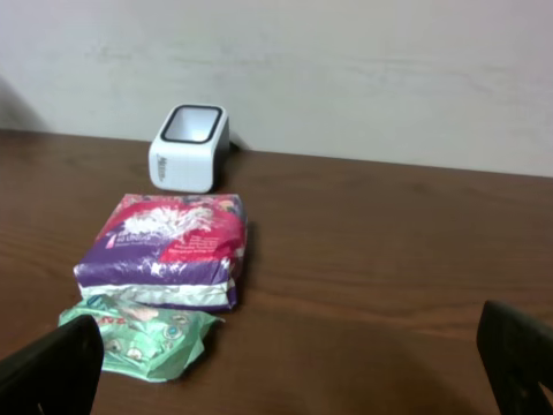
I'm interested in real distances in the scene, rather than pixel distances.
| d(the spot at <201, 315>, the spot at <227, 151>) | 33.6cm |
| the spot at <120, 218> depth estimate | 34.5cm |
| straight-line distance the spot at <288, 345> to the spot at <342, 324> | 5.1cm |
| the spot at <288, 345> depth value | 29.6cm |
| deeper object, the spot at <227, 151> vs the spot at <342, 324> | the spot at <227, 151> |
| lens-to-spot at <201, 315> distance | 28.3cm |
